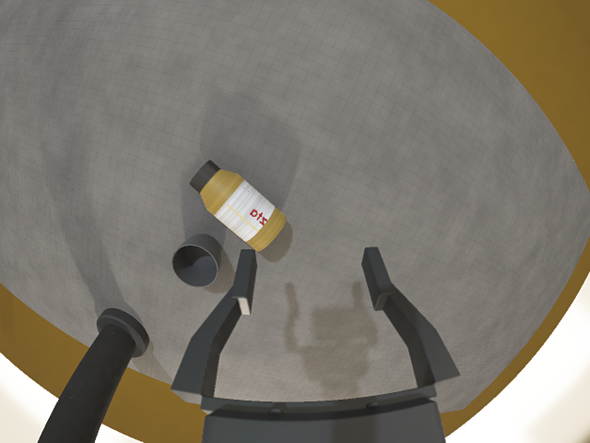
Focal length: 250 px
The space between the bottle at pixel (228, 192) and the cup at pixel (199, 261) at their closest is 2.7 centimetres.
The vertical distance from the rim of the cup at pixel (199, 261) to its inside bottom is 3.2 centimetres.
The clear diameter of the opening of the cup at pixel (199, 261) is 4.7 centimetres.
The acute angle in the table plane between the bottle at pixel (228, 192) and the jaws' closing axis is 44°.
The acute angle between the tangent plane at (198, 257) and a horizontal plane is 0°.
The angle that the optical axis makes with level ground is 70°.
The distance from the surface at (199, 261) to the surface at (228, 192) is 10.4 centimetres.
